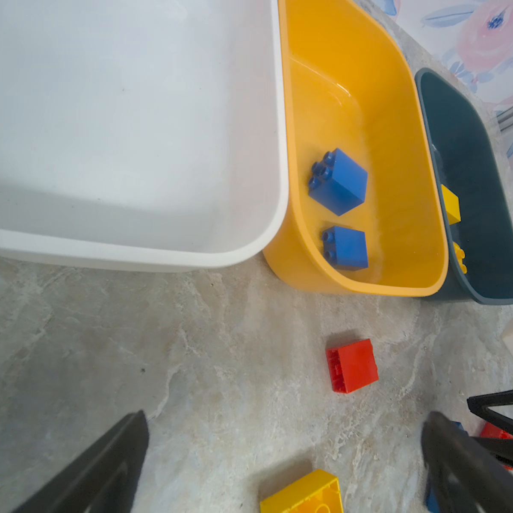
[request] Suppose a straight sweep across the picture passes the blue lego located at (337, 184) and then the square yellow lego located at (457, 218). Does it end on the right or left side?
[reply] right
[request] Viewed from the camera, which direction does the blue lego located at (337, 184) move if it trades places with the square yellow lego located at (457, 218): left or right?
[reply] right
